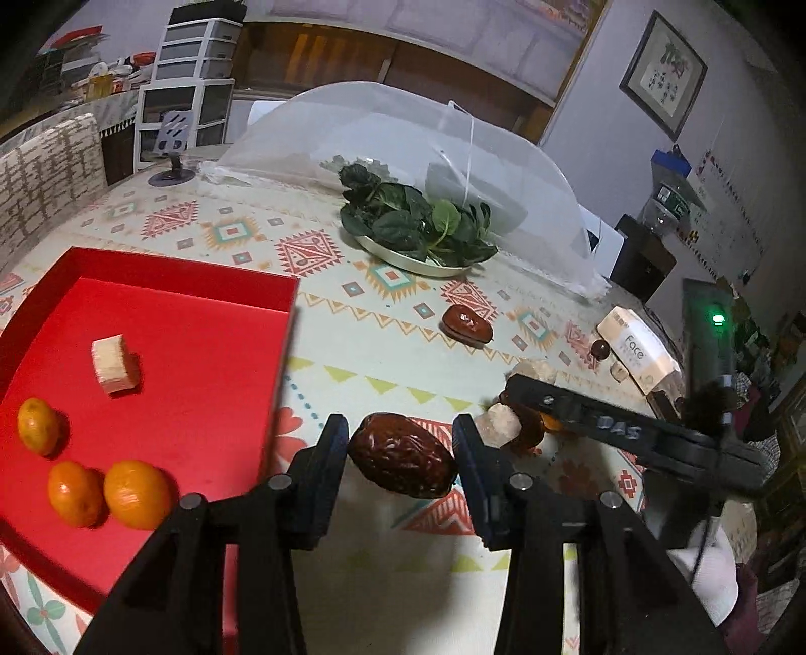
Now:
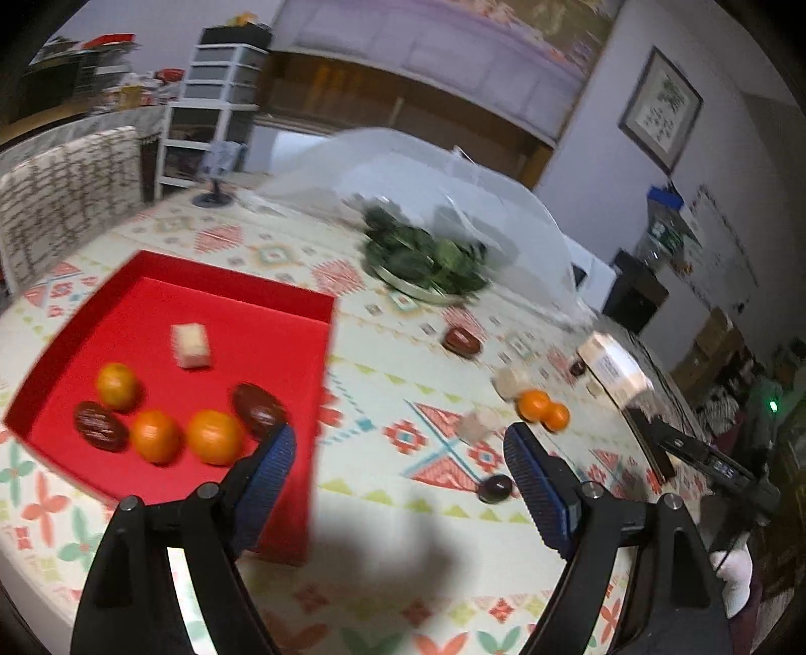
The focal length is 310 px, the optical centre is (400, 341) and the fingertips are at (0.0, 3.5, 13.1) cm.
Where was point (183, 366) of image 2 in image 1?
[107, 391]
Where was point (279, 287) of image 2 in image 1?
[230, 272]
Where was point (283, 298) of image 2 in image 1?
[234, 286]
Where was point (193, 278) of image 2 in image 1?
[129, 273]
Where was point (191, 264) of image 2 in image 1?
[127, 256]
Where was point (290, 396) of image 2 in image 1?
[237, 422]
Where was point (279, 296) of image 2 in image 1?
[229, 283]
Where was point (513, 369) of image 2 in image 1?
[530, 356]
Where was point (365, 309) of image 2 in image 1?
[342, 290]
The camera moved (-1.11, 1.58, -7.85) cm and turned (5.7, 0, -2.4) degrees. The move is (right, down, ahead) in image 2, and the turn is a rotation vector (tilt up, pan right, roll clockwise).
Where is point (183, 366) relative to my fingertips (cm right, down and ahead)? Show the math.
Same point in image 1: (107, 391)
Lens distortion: too large to triangulate
Depth ≈ 19.5 cm
Right of the camera ≈ -16.7 cm
Down from the camera ≈ 1.9 cm
From the fingertips = (right, down, depth) − fingertips = (-16.7, 1.9, 19.5) − (0.0, 3.5, 13.1) = (-16.7, -1.6, 6.4) cm
Would the fingertips close on that exact spot? no
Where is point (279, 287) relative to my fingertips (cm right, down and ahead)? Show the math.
Same point in image 1: (230, 272)
Lens distortion: too large to triangulate
Depth ≈ 27.8 cm
Right of the camera ≈ -11.6 cm
Down from the camera ≈ -5.2 cm
From the fingertips = (right, down, depth) − fingertips = (-11.6, -5.2, 27.8) − (0.0, 3.5, 13.1) = (-11.6, -8.7, 14.7) cm
Would the fingertips close on that exact spot? no
